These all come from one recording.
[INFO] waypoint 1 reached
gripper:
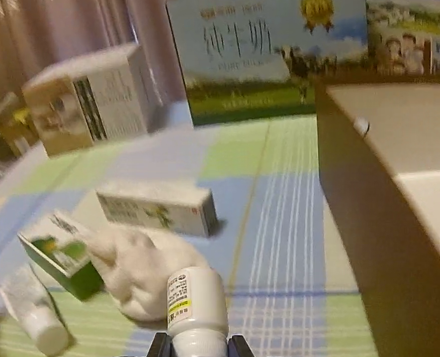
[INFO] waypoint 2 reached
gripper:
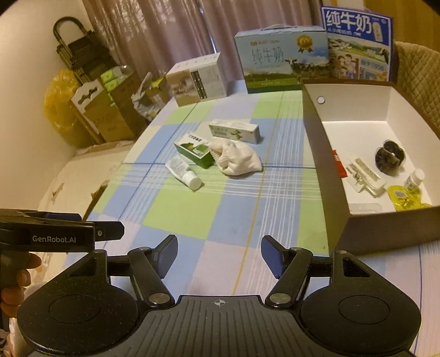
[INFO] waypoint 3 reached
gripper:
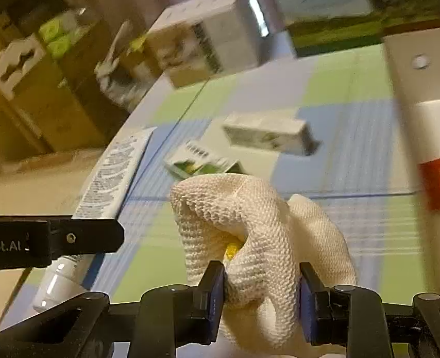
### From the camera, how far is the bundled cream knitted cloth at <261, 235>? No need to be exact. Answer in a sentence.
The scene depth at the bundled cream knitted cloth at <261, 235> is 13 centimeters.

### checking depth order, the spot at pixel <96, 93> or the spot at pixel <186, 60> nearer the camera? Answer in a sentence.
From the camera's viewpoint, the closer of the spot at pixel <96, 93> and the spot at pixel <186, 60> is the spot at pixel <186, 60>.

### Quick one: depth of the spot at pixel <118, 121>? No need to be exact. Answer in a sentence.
The estimated depth of the spot at pixel <118, 121> from the camera is 142 centimeters.

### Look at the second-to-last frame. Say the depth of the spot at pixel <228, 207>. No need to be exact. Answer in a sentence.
The distance from the camera to the spot at pixel <228, 207> comes out to 37 centimeters.

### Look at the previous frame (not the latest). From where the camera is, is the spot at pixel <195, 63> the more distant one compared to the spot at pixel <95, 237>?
Yes

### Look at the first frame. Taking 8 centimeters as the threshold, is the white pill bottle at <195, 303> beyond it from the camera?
Yes

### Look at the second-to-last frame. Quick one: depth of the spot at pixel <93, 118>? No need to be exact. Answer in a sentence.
Relative to the camera, the spot at pixel <93, 118> sits at a depth of 112 centimeters.

